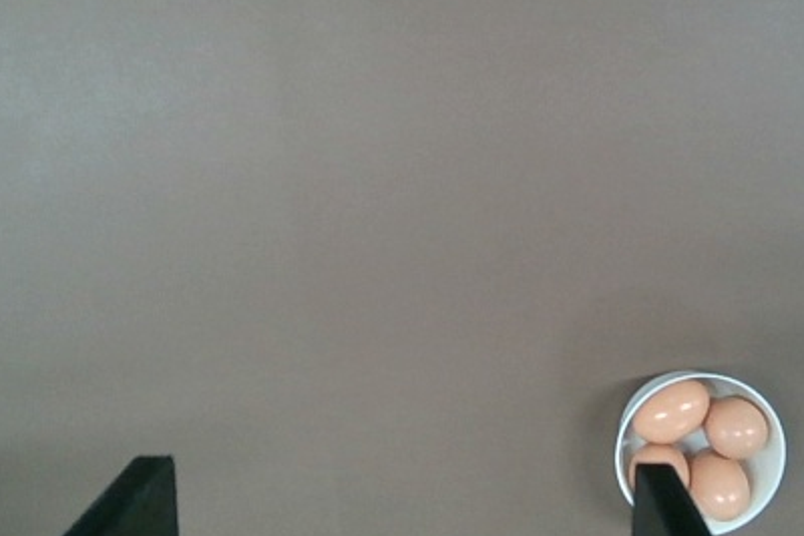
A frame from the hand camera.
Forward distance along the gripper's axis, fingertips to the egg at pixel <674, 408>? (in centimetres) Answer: 36.6 centimetres.
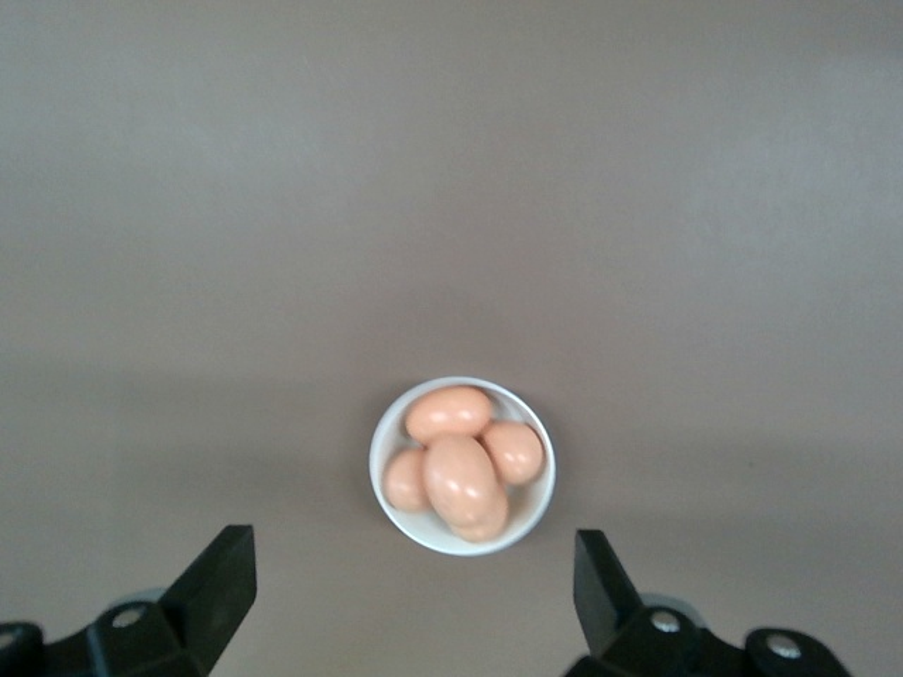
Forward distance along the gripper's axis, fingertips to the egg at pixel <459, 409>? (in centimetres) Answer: 19.4 centimetres.
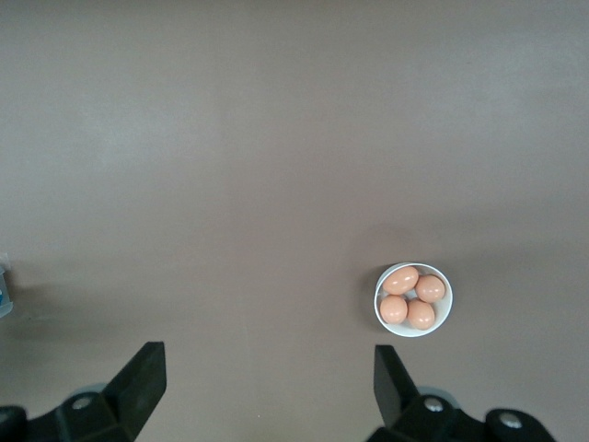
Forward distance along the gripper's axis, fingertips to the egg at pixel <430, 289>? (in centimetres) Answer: 36.4 centimetres.
